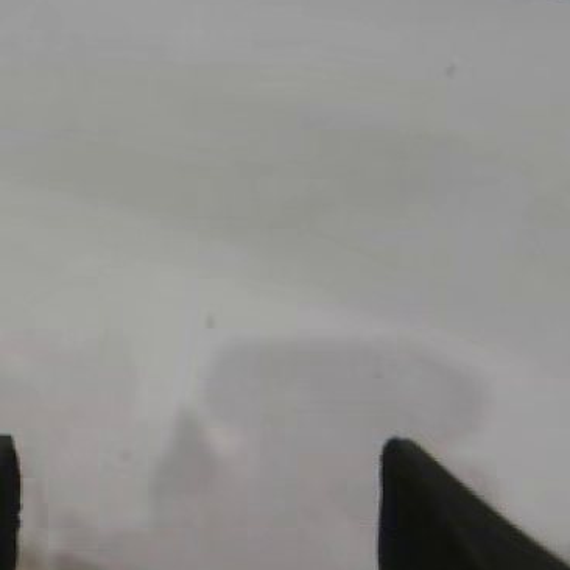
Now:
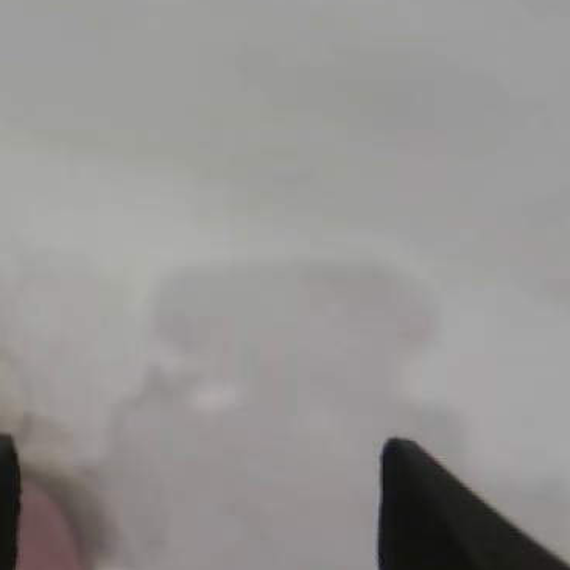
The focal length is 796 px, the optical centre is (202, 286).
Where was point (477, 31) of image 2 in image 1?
[455, 142]
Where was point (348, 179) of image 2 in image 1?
[348, 291]
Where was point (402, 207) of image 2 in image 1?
[404, 313]
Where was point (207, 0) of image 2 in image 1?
[200, 138]
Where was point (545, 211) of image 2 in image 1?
[543, 304]
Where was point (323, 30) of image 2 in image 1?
[310, 155]
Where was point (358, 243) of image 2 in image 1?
[366, 352]
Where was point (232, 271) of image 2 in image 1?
[247, 390]
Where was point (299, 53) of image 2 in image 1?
[290, 178]
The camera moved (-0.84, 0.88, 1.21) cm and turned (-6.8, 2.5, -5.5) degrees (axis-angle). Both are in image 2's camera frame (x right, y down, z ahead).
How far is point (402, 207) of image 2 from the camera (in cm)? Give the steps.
Same point in image 1: (404, 313)
Lens distortion: small
With the camera's turn undone = (404, 313) rotated by (6.8, -2.5, 5.5) degrees = (369, 236)
Parallax in x = 369 − 402 = -33 px
Pixels from centre = 369 − 202 = 167 px
Depth = (focal length × move right − pixels from centre × move ahead) / parallax = (796 × (-0.84) − 167 × 1.21) / (-33) = (-668.64 − 202.07) / (-33) = -870.71 / (-33) = 26.4 cm
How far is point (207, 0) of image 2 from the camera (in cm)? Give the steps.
Same point in image 1: (200, 138)
Lens distortion: small
With the camera's turn undone = (200, 138) rotated by (6.8, -2.5, 5.5) degrees = (184, 36)
Parallax in y = 36 − 0 = 36 px
Pixels from centre = 36 − 286 = -250 px
Depth = (focal length × move down − pixels from centre × move ahead) / parallax = (796 × 0.88 − (-250) × 1.21) / 36 = (700.48 − (-302.5)) / 36 = 1002.98 / 36 = 27.9 cm
